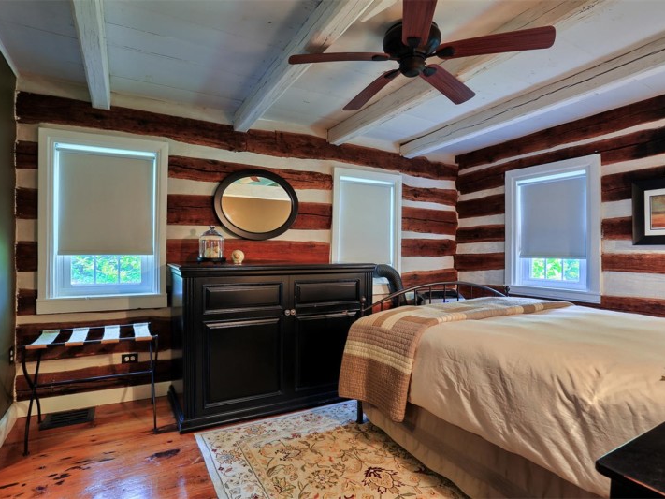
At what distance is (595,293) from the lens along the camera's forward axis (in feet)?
10.7

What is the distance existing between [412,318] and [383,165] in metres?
2.41

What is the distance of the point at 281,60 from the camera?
2.25m

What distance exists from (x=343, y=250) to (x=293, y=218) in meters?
0.69

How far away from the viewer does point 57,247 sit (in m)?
2.64

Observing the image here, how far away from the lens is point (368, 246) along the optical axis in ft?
13.1

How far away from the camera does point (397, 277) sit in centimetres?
385

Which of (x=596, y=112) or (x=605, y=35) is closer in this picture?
(x=605, y=35)

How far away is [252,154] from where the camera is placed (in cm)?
335

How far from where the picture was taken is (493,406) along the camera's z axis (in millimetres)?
1553

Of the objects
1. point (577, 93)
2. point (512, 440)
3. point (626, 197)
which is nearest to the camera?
point (512, 440)

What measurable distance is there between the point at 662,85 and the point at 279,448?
3808 millimetres

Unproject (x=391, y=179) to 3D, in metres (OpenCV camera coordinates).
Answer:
(0.68, -0.81, 4.12)

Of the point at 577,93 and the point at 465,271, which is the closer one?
the point at 577,93

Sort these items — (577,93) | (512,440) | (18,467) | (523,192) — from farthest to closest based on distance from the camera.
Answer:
(523,192), (577,93), (18,467), (512,440)

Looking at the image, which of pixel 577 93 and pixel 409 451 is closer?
pixel 409 451

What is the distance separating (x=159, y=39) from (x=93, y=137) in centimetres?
107

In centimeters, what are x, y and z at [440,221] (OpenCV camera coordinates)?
(137, -36, 454)

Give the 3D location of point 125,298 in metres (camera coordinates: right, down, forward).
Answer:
(-1.67, 0.39, 2.83)

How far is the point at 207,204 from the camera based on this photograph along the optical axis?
10.3ft

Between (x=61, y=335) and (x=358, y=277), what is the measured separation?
226 cm

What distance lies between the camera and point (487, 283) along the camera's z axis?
14.0ft

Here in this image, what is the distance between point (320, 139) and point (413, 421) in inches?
108
